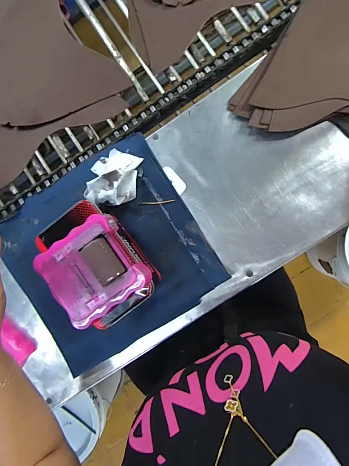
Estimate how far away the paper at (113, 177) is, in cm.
45.1
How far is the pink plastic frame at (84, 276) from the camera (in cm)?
35.5
